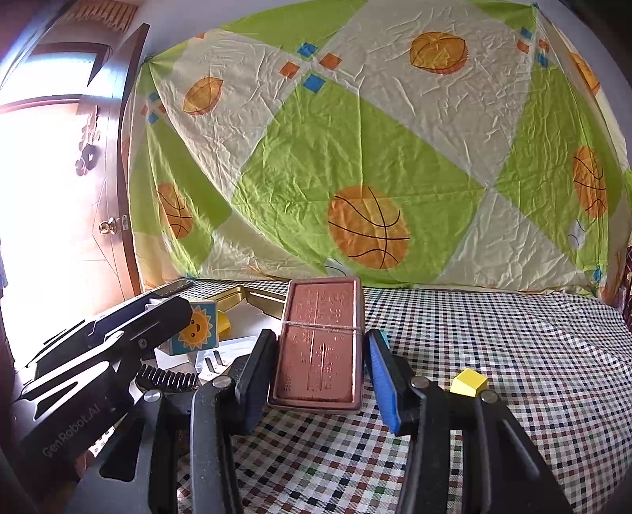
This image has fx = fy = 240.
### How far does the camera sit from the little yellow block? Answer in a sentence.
Seen from the camera, the little yellow block lies at a depth of 0.180 m.

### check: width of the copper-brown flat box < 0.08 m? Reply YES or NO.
YES

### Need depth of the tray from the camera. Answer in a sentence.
The depth of the tray is 0.421 m.

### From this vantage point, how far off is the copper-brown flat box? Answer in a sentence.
Looking through the camera, the copper-brown flat box is about 0.111 m away.

